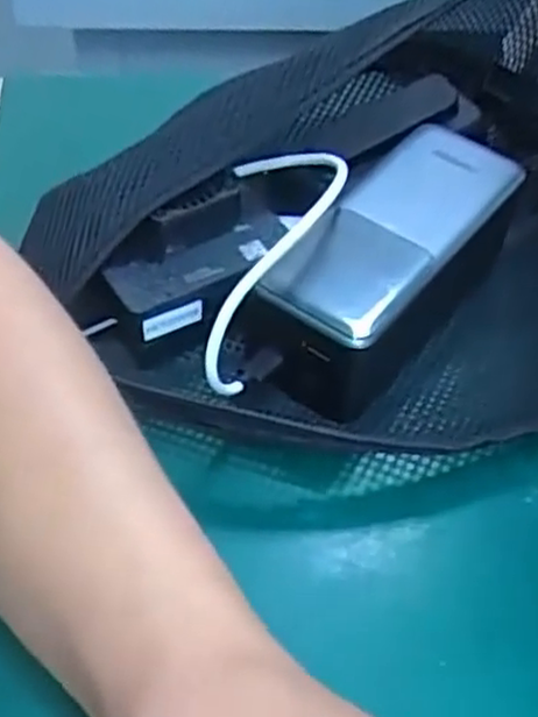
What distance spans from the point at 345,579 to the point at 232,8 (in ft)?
1.325

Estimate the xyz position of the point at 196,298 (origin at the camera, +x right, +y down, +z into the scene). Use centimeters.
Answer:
(-2.8, -2.3, 32.7)

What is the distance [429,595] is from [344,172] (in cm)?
16.3

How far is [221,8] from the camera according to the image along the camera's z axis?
21.76 inches

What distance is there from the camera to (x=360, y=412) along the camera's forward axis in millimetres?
335

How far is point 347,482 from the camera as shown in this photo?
31.2 cm

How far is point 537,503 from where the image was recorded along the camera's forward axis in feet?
1.019

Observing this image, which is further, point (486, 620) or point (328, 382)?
point (328, 382)

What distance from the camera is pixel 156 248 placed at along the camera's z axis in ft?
1.093

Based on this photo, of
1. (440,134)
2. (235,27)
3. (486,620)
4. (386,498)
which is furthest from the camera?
(235,27)

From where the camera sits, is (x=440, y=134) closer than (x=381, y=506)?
No

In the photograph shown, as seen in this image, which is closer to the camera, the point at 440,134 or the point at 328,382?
the point at 328,382

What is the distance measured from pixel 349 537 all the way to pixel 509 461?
0.241 feet

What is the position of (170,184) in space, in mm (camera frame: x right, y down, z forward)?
(-39, -68, 337)

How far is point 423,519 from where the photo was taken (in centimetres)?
30.5

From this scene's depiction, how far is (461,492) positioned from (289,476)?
0.067 m

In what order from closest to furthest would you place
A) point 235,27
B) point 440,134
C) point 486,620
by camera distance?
point 486,620 < point 440,134 < point 235,27

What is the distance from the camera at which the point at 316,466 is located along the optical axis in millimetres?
315

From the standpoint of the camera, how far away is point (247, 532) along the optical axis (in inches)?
11.59

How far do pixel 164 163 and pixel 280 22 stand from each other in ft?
0.854

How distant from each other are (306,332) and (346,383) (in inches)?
1.15

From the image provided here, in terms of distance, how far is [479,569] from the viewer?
29.6 centimetres

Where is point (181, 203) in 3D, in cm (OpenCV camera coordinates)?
(-3.4, -6.0, 33.0)
